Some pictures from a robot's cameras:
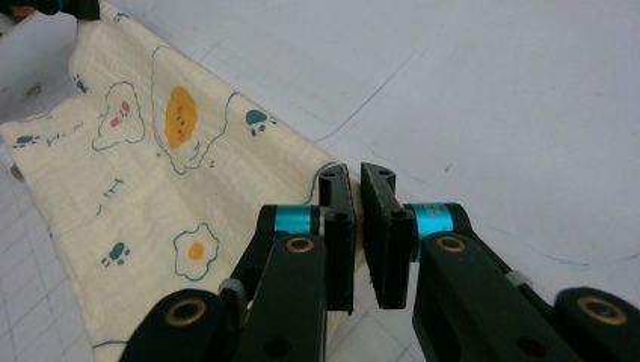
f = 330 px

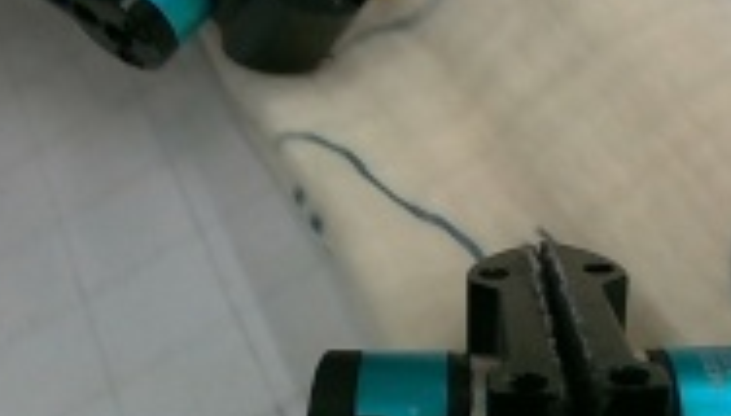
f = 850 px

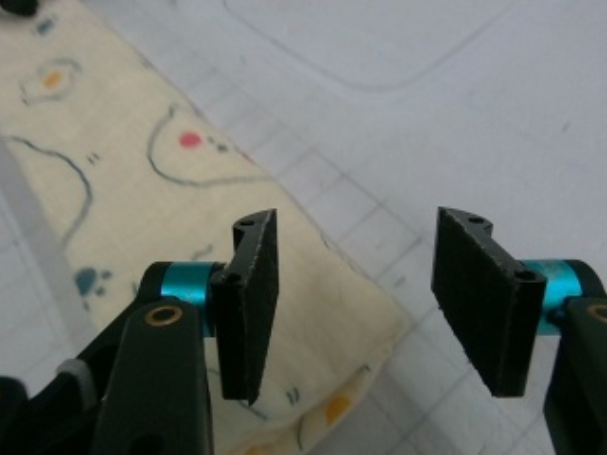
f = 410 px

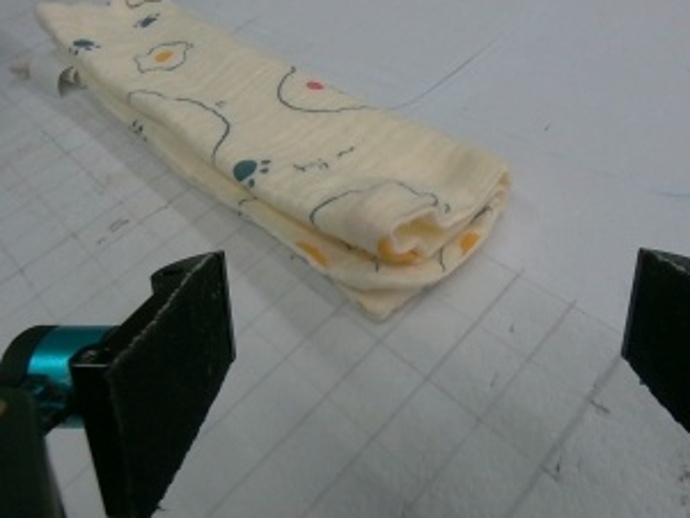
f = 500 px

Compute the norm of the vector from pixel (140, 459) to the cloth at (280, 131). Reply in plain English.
A straight line from pixel (140, 459) to the cloth at (280, 131) would be 15.4 centimeters long.

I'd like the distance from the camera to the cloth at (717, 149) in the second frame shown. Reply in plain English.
The cloth at (717, 149) in the second frame shown is at a depth of 9.4 centimeters.

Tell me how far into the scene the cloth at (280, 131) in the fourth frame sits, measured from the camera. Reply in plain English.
Judging by eye, the cloth at (280, 131) in the fourth frame is 20.2 centimeters from the camera.

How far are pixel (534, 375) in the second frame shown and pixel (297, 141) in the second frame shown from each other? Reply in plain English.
The segment joining pixel (534, 375) in the second frame shown and pixel (297, 141) in the second frame shown has a length of 7.6 centimeters.

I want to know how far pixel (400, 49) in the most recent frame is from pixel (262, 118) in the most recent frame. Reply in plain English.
distance from pixel (400, 49) in the most recent frame to pixel (262, 118) in the most recent frame is roughly 9.8 centimeters

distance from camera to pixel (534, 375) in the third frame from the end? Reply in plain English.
Looking through the camera, pixel (534, 375) in the third frame from the end is about 7.0 centimeters away.

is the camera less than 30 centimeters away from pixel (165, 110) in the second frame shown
Yes

